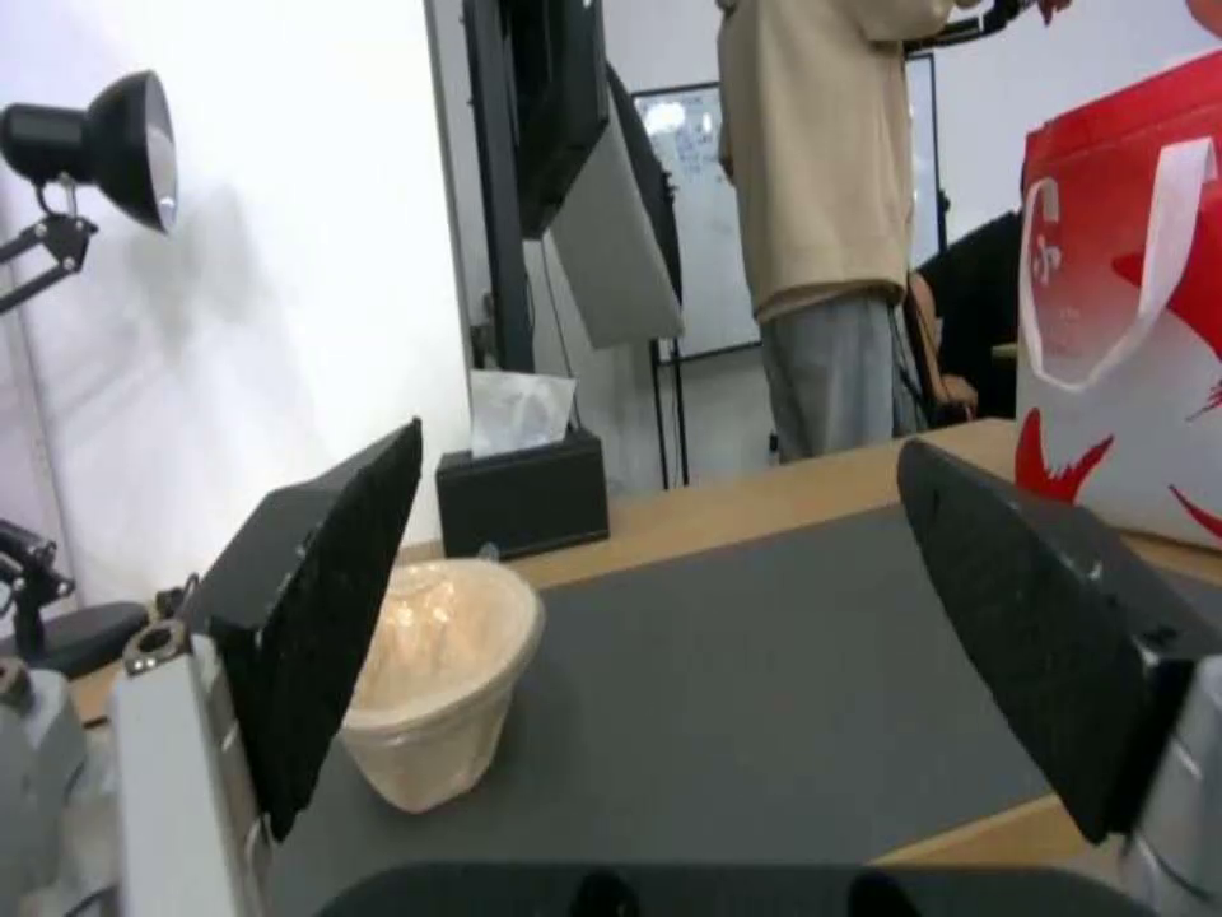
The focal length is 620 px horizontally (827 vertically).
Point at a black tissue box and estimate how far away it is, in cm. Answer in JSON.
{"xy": [532, 501], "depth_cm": 73.8}
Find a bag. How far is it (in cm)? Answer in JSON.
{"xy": [1122, 189], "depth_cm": 45.1}
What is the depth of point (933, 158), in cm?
331.7
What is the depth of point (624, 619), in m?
0.55
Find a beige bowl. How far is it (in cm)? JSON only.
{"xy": [460, 625], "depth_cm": 46.4}
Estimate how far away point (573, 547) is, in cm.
74.9
